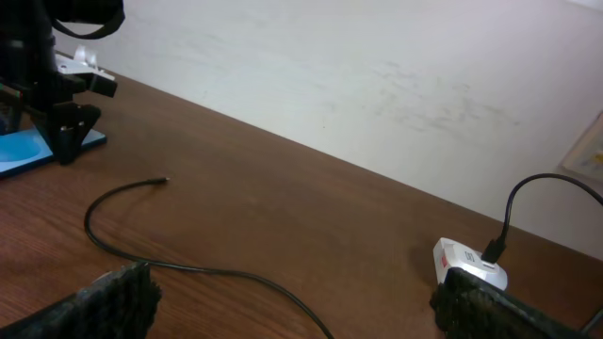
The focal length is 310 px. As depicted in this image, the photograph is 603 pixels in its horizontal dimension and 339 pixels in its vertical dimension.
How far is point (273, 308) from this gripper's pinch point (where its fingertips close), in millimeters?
219

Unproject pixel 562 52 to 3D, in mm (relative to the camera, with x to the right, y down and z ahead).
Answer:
(413, -182, 474)

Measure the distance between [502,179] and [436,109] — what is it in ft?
0.609

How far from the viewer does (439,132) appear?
0.568 metres

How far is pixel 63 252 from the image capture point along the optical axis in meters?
0.275

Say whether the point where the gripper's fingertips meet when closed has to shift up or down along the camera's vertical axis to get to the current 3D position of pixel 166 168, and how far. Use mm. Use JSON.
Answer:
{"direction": "up", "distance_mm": 35}

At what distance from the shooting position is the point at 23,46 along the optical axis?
0.989 feet

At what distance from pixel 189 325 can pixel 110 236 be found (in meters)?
0.127

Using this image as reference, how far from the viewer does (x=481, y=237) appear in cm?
52.5

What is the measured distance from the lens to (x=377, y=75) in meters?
0.558

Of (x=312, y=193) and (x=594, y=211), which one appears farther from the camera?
(x=594, y=211)

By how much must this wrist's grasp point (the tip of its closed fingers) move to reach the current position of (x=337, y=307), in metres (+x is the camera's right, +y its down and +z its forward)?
(0.040, 0.107, 0.217)

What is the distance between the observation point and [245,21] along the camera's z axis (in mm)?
579

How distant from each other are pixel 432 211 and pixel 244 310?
0.409 meters

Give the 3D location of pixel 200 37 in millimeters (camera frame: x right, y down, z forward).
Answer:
(-199, -265, 614)

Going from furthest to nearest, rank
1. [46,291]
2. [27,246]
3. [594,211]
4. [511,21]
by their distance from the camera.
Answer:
1. [594,211]
2. [511,21]
3. [27,246]
4. [46,291]

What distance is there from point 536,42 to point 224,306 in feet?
1.917

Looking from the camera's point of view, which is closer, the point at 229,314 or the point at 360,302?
the point at 229,314

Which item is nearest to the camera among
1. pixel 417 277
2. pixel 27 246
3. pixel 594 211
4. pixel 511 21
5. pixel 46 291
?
pixel 46 291

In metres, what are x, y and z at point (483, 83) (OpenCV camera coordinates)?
(0.316, -0.145, 0.518)

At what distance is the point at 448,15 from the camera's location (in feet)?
1.620

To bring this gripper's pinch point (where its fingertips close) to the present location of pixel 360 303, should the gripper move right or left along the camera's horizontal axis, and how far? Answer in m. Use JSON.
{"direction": "right", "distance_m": 0.066}

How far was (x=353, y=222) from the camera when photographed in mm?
453

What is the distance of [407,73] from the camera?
1.784 feet

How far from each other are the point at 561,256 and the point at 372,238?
39.4 cm

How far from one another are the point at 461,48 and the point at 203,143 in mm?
464

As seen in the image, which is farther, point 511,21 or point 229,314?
point 511,21
